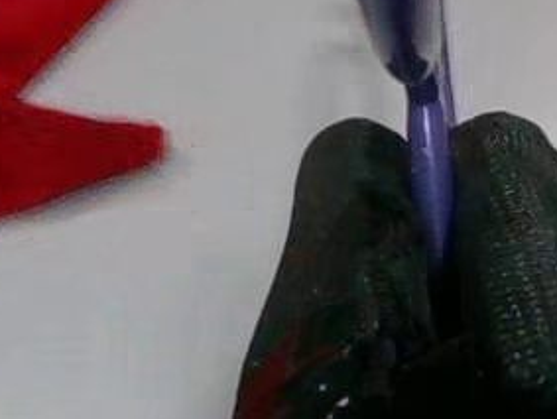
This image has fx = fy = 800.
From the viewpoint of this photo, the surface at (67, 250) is 25.7cm away.
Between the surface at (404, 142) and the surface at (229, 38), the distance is 26.6cm.
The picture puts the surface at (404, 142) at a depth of 8.6cm.
